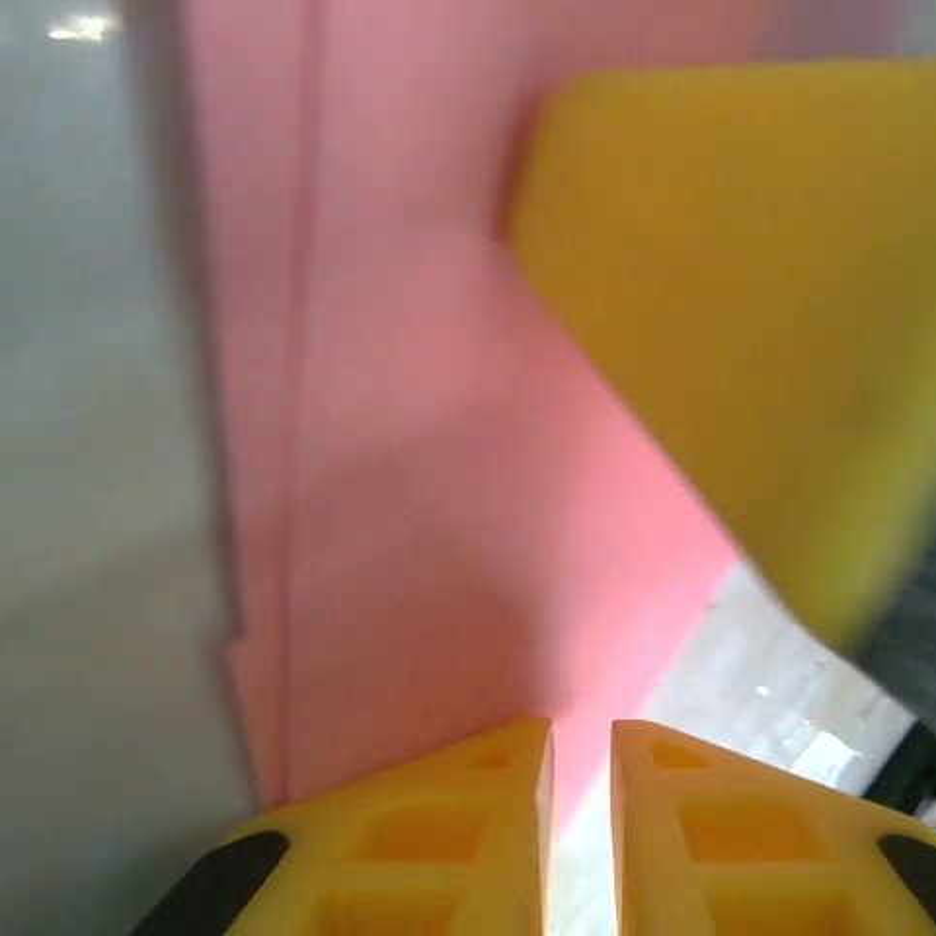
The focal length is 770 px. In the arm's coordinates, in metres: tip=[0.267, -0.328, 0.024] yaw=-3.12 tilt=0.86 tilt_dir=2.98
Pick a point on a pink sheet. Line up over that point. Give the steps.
Pink sheet: at (470, 550)
Spot straight below the gripper: (537, 718)
Offset right in the picture ≈ -0.007 m
Offset up in the picture ≈ 0.032 m
Picture right, in the arm's axes = (cos(yaw), sin(yaw)) = (cos(-3.12), sin(-3.12)) = (-1.000, -0.022)
Picture up, in the arm's axes = (-sin(yaw), cos(yaw)) = (0.022, -1.000)
Move = offset right · picture right + offset up · picture up = -0.007 · (-1.000, -0.022) + 0.032 · (0.022, -1.000) = (0.008, -0.032) m
Target = tip + move = (0.267, -0.328) + (0.008, -0.032) = (0.275, -0.360) m
Distance to move = √(0.008² + (-0.032)²) = 0.033 m
Already lined up (within 0.02 m)? 0.033 ≥ 0.02, so no
